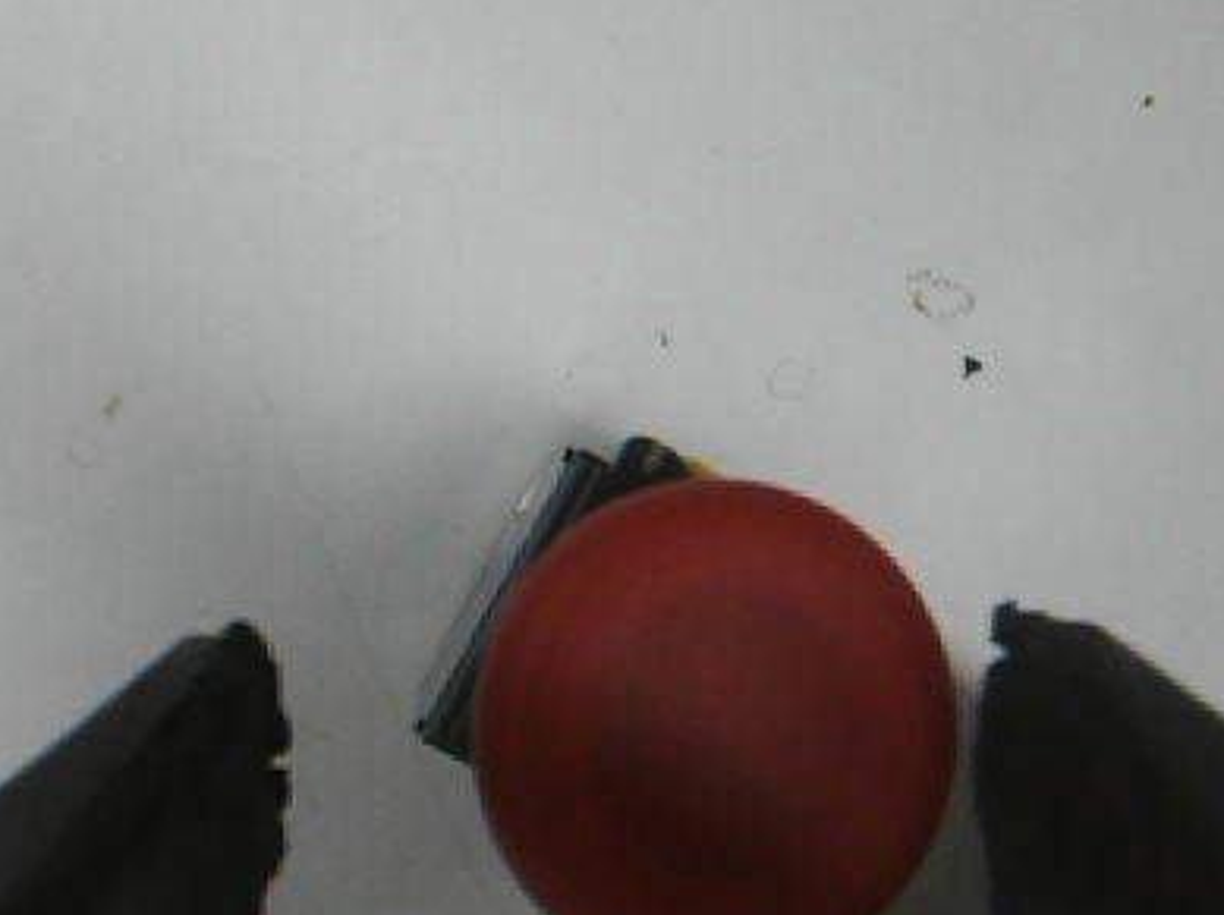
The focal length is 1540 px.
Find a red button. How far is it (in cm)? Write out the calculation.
Position in the image: (712, 724)
Edges: (476, 731), (954, 731)
Span in the image = 954 - 476 = 478 px
Physical span ≈ 3.8 cm
Depth = focal length × physical span / span in the image = 1540 × 3.8 / 478 = 12.2 cm
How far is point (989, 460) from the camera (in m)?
0.205
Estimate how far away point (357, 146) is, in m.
0.193
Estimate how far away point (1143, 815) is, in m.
0.094
